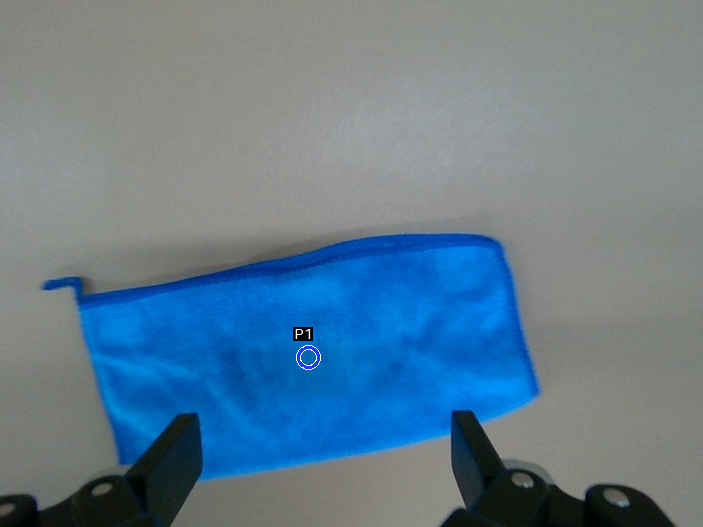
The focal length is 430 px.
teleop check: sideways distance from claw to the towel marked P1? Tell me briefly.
Something like 2 centimeters to the left.
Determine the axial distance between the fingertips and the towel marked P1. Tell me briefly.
12 centimeters along the approach axis.
